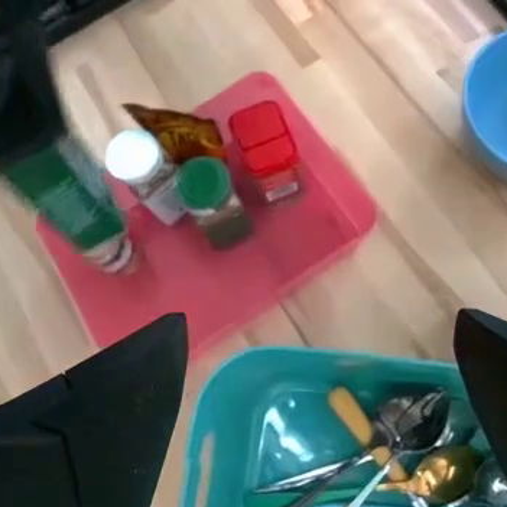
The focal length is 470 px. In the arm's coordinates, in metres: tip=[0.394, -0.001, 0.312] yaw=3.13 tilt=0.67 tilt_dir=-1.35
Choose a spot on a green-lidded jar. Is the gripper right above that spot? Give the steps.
Green-lidded jar: at (207, 195)
Going straight down, the gripper lands at: (362, 379)
Gap right in the picture ≈ -0.110 m
Gap up in the picture ≈ 0.132 m
Picture right, in the arm's axes = (cos(yaw), sin(yaw)) = (cos(3.13), sin(3.13)) = (-1.000, 0.012)
Picture up, in the arm's axes = (-sin(yaw), cos(yaw)) = (-0.012, -1.000)
Move = gap right × picture right + gap up × picture up = -0.110 × (-1.000, 0.012) + 0.132 × (-0.012, -1.000) = (0.108, -0.133) m
New position = tip + move = (0.394, -0.001) + (0.108, -0.133) = (0.502, -0.134) m
Distance to move = √(0.108² + (-0.133)²) = 0.171 m
Lined up (within 0.02 m)? 0.171 ≥ 0.02, so no
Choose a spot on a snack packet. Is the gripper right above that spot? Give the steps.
Snack packet: at (175, 130)
Going straight down, the gripper lands at: (362, 379)
Gap right in the picture ≈ -0.139 m
Gap up in the picture ≈ 0.191 m
Picture right, in the arm's axes = (cos(yaw), sin(yaw)) = (cos(3.13), sin(3.13)) = (-1.000, 0.012)
Picture up, in the arm's axes = (-sin(yaw), cos(yaw)) = (-0.012, -1.000)
Move = gap right × picture right + gap up × picture up = -0.139 × (-1.000, 0.012) + 0.191 × (-0.012, -1.000) = (0.137, -0.193) m
New position = tip + move = (0.394, -0.001) + (0.137, -0.193) = (0.531, -0.194) m
Distance to move = √(0.137² + (-0.193)²) = 0.237 m
Lined up (within 0.02 m)? 0.237 ≥ 0.02, so no
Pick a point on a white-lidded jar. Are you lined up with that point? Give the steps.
White-lidded jar: at (140, 165)
Going straight down, the gripper lands at: (362, 379)
Gap right in the picture ≈ -0.165 m
Gap up in the picture ≈ 0.160 m
Picture right, in the arm's axes = (cos(yaw), sin(yaw)) = (cos(3.13), sin(3.13)) = (-1.000, 0.012)
Picture up, in the arm's axes = (-sin(yaw), cos(yaw)) = (-0.012, -1.000)
Move = gap right × picture right + gap up × picture up = -0.165 × (-1.000, 0.012) + 0.160 × (-0.012, -1.000) = (0.163, -0.162) m
New position = tip + move = (0.394, -0.001) + (0.163, -0.162) = (0.557, -0.163) m
Distance to move = √(0.163² + (-0.162)²) = 0.230 m
Lined up (within 0.02 m)? 0.230 ≥ 0.02, so no
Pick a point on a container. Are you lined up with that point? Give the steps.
Container: at (65, 202)
Going straight down, the gripper lands at: (362, 379)
Gap right in the picture ≈ -0.138 m
Gap up in the picture ≈ 0.077 m
Picture right, in the arm's axes = (cos(yaw), sin(yaw)) = (cos(3.13), sin(3.13)) = (-1.000, 0.012)
Picture up, in the arm's axes = (-sin(yaw), cos(yaw)) = (-0.012, -1.000)
Move = gap right × picture right + gap up × picture up = -0.138 × (-1.000, 0.012) + 0.077 × (-0.012, -1.000) = (0.137, -0.079) m
New position = tip + move = (0.394, -0.001) + (0.137, -0.079) = (0.531, -0.080) m
Distance to move = √(0.137² + (-0.079)²) = 0.158 m
Lined up (within 0.02 m)? 0.158 ≥ 0.02, so no
